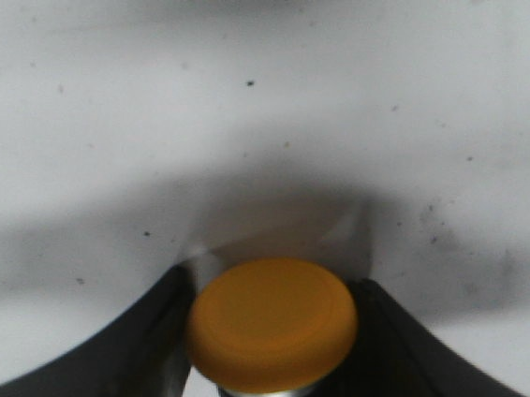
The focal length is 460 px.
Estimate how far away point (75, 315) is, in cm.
12.3
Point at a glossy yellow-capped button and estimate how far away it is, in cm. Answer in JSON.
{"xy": [272, 327], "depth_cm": 9.6}
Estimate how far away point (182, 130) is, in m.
0.10
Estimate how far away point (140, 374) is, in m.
0.08
